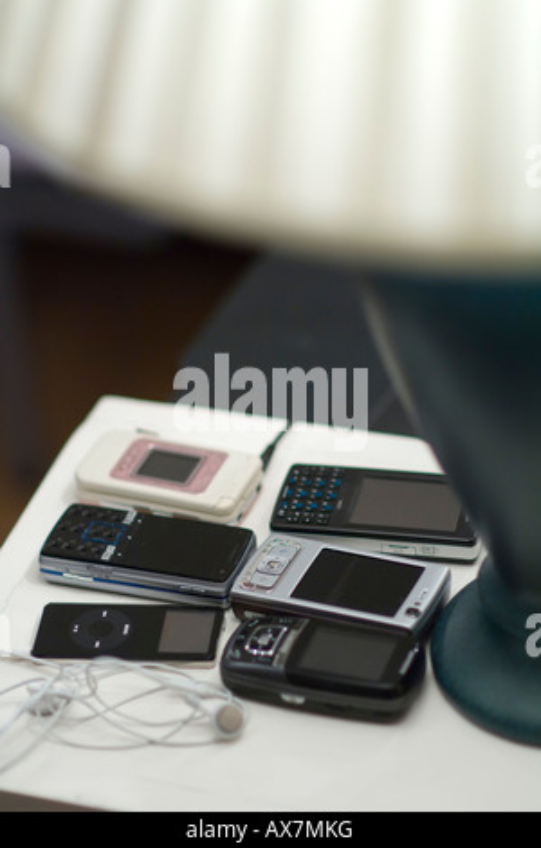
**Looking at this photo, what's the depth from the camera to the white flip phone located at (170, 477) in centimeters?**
94.9

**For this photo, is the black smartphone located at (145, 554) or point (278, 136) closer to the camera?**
point (278, 136)

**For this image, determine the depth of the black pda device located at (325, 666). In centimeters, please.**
81.8

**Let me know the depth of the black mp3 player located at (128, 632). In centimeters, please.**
86.7

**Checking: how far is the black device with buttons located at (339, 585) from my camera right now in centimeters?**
86.7

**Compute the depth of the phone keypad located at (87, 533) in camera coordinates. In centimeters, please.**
90.6

